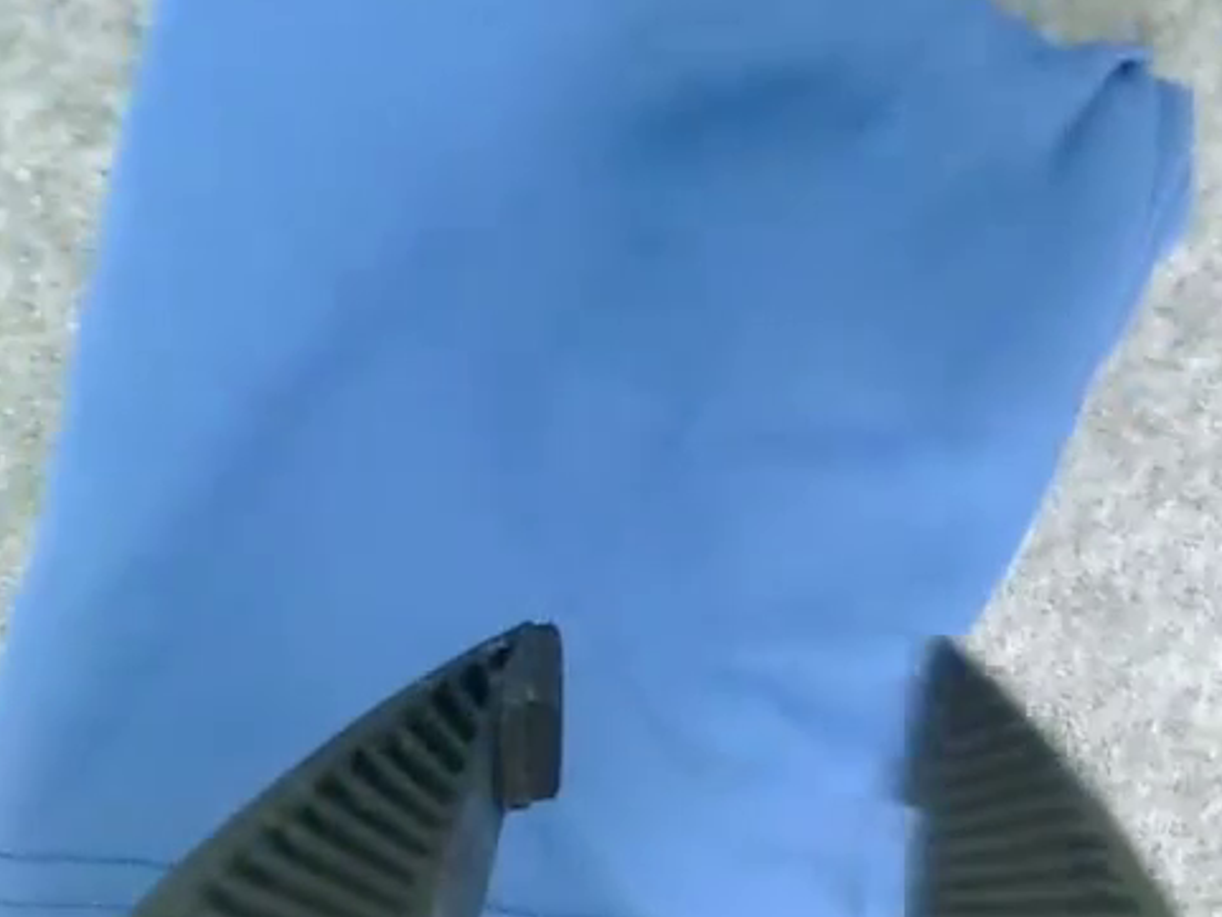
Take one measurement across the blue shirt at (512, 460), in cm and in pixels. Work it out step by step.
Real size ≈ 14.6 cm
Edge pixels: (75, 358), (1002, 576)
Apparent size = sqrt((1002 - 75)^2 + (576 - 358)^2) = 952 px
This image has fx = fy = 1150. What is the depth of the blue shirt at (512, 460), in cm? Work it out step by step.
Distance = focal length * real size / apparent size = 1150 * 14.6 / 952 = 17.6 cm
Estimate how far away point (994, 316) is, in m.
0.18
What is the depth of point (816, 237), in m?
0.18
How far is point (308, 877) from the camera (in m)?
0.09
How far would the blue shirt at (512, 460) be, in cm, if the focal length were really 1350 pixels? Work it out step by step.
Distance = focal length * real size / apparent size = 1350 * 14.6 / 952 = 20.7 cm
